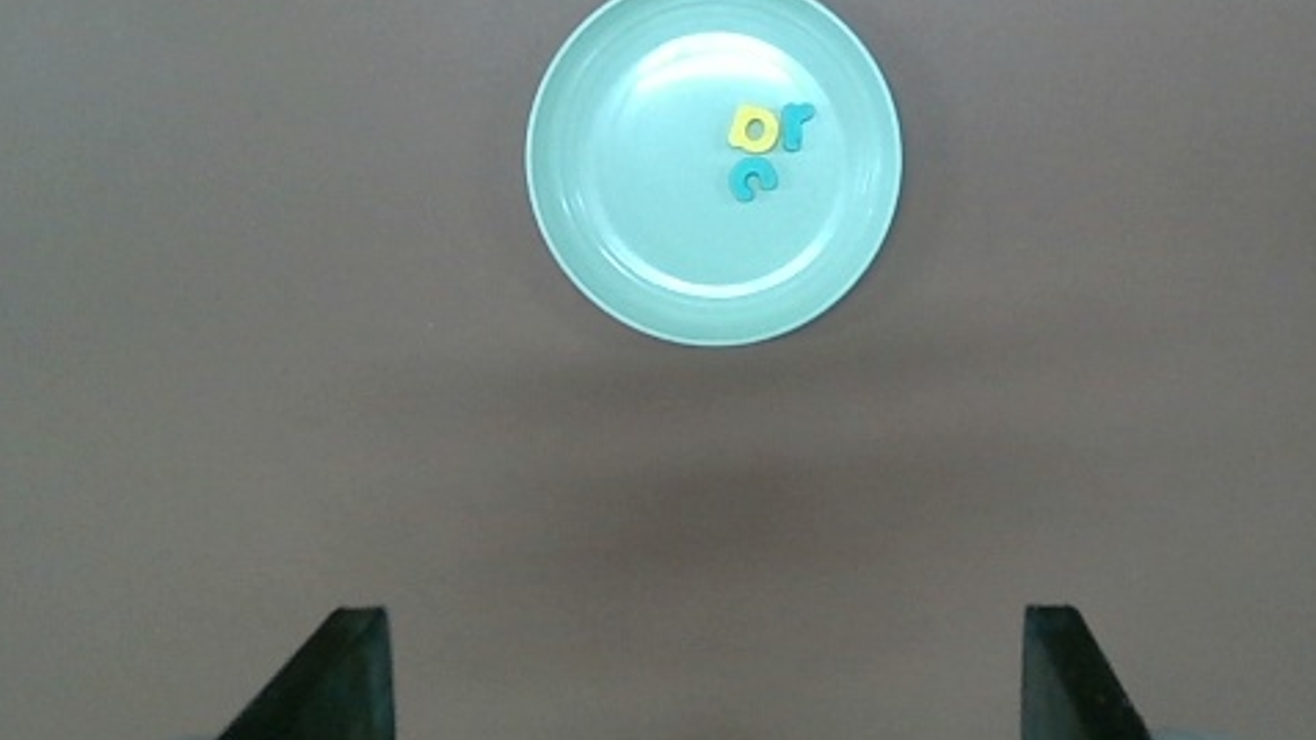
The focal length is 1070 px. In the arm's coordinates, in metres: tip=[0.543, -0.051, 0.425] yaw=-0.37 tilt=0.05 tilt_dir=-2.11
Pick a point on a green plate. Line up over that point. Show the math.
Green plate: pixel (710, 144)
Spot straight below the gripper: (767, 230)
Gap right in the image ≈ -0.030 m
Gap up in the image ≈ 0.046 m
Image right, in the arm's axes = (cos(yaw), sin(yaw)) = (cos(-0.37), sin(-0.37)) = (0.932, -0.362)
Image up, in the arm's axes = (-sin(yaw), cos(yaw)) = (0.362, 0.932)
Move = gap right × image right + gap up × image up = -0.030 × (0.932, -0.362) + 0.046 × (0.362, 0.932) = (-0.011, 0.054) m
Goal = tip + move = (0.543, -0.051) + (-0.011, 0.054) = (0.532, 0.003) m
Distance to move = √((-0.011)² + 0.054²) = 0.055 m
Lined up to begin with (within 0.02 m)? 0.055 ≥ 0.02, so no
